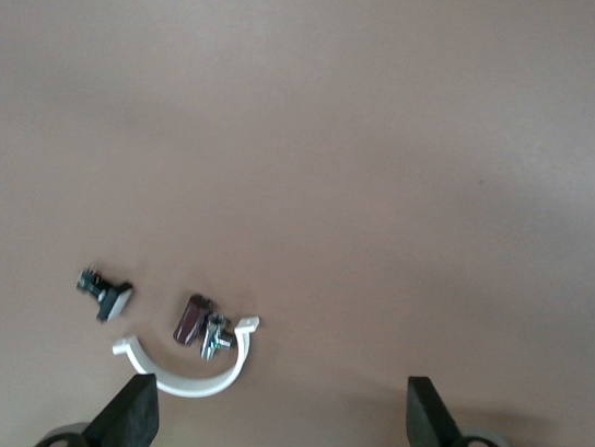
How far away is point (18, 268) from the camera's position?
55.1 centimetres

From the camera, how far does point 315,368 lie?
21.26 inches

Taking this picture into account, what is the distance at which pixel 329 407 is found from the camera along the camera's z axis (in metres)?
0.555

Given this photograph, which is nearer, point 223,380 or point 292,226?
point 292,226

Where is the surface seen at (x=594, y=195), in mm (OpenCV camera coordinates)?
(312, -29, 435)

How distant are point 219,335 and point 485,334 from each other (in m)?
0.324

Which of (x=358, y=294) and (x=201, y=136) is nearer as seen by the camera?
(x=201, y=136)

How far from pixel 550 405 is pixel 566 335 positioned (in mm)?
102

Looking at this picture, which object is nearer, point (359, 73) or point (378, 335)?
point (359, 73)

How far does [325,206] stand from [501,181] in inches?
7.45

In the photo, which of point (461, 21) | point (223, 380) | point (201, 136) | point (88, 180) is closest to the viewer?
point (461, 21)

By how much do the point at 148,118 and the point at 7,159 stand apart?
0.610 ft

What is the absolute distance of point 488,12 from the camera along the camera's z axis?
1.312ft

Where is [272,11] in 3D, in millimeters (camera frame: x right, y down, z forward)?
(-24, -208, 424)

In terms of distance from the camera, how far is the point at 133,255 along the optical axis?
0.525 meters

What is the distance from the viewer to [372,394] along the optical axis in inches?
21.31

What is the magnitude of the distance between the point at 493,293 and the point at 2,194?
59.8 cm

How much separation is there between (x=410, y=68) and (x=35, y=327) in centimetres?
57.3

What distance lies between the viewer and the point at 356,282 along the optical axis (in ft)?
1.633

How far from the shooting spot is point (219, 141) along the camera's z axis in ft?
1.541

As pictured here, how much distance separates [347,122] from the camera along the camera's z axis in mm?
446

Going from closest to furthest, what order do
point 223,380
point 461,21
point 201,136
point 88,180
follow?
point 461,21
point 201,136
point 88,180
point 223,380

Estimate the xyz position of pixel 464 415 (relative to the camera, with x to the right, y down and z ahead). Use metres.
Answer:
(0.217, 0.250, 0.534)
